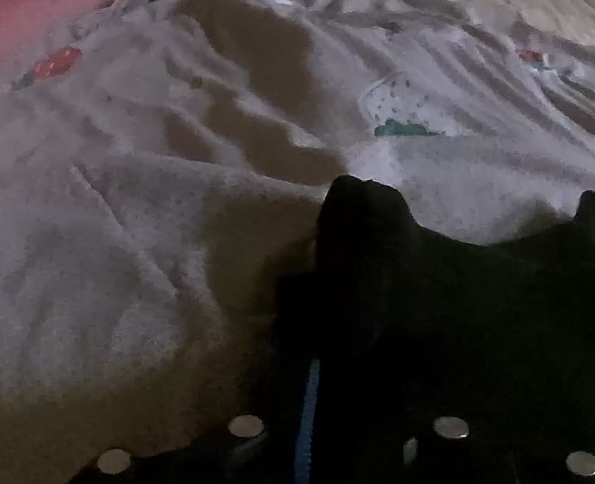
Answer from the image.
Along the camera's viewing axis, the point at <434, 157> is 0.197 metres out.
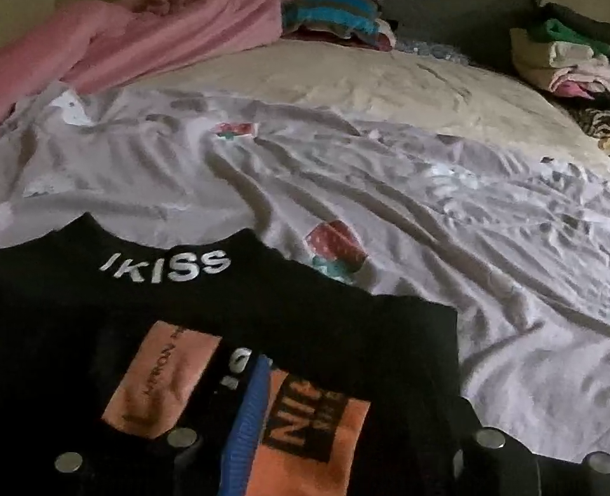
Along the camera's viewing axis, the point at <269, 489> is 0.143 metres out.
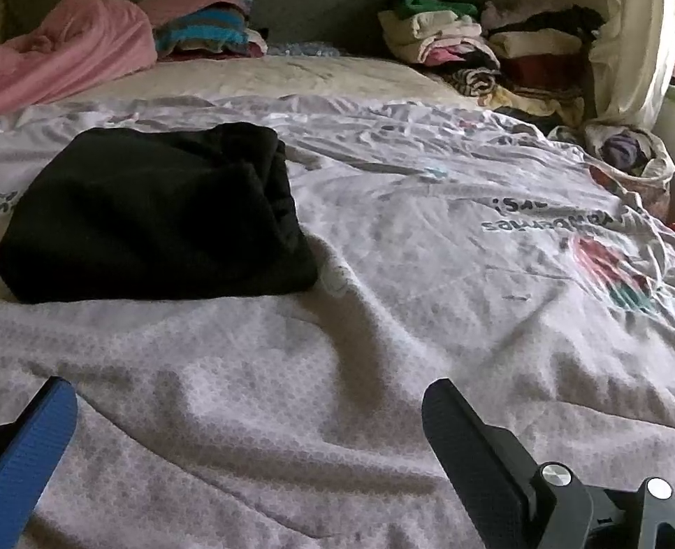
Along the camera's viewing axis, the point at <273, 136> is 0.359 metres out.
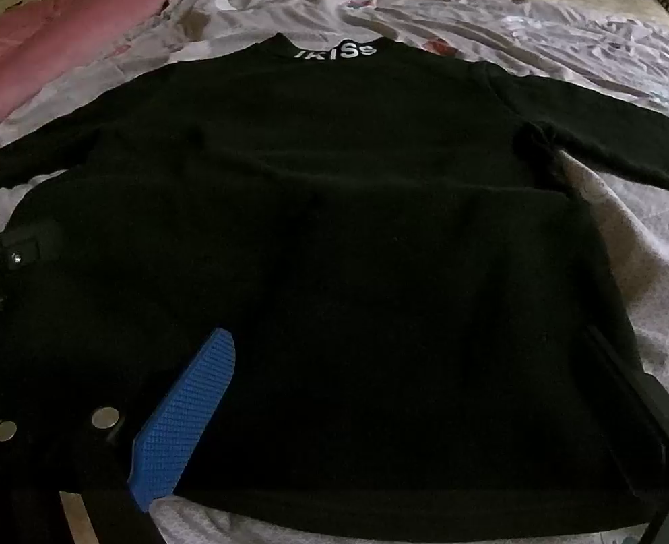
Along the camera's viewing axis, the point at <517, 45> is 0.434 metres out.
